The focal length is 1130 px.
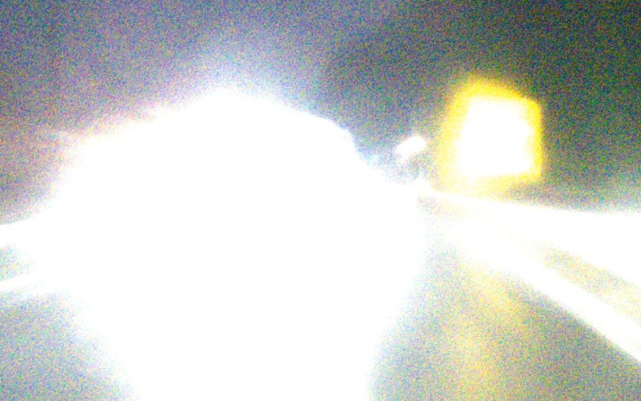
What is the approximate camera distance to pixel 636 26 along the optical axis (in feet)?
91.1

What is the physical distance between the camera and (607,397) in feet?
26.0

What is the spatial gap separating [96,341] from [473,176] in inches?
1373

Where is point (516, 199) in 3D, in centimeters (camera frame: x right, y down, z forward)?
(779, -3, 4436)

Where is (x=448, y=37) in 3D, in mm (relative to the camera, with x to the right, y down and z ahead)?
(5076, -6151, 44338)

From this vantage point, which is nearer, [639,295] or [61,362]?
[61,362]

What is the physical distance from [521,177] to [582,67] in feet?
15.9

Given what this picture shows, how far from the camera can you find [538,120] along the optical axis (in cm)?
4419

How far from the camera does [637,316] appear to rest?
11294mm

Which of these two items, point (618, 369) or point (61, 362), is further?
point (61, 362)

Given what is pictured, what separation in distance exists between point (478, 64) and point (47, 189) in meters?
17.1

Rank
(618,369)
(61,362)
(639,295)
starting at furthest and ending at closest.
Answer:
(639,295), (61,362), (618,369)

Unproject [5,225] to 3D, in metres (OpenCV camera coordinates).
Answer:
(-9.91, 0.75, 37.26)

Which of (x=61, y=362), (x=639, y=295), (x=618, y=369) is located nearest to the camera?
(x=618, y=369)

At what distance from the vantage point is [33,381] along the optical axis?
8.85 meters

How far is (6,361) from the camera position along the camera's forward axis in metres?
10.0

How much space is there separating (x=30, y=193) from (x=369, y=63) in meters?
14.1

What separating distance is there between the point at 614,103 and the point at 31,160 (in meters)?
18.7

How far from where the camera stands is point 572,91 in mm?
43883

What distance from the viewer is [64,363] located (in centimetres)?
971

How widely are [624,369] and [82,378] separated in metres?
4.34

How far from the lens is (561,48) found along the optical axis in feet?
144
